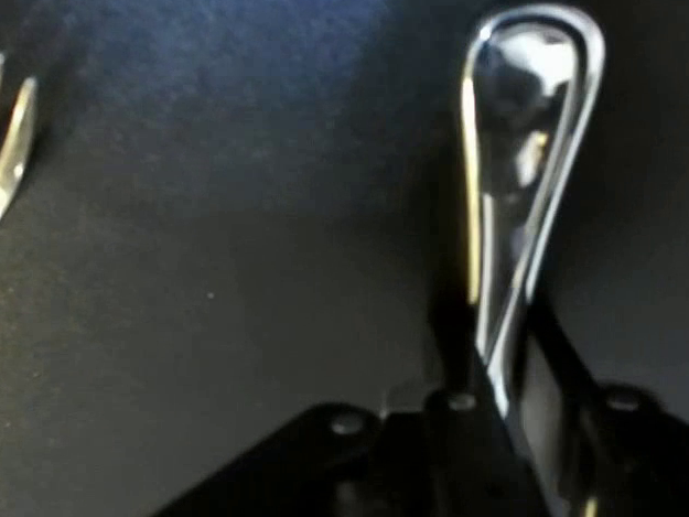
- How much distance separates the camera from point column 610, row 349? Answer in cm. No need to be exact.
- 17 centimetres
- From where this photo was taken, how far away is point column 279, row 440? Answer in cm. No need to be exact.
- 12 centimetres
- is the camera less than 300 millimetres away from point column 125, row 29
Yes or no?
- yes
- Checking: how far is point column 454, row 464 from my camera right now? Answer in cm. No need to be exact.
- 10 centimetres
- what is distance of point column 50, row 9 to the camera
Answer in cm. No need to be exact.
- 14 centimetres
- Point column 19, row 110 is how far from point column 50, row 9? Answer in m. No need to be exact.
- 0.02 metres
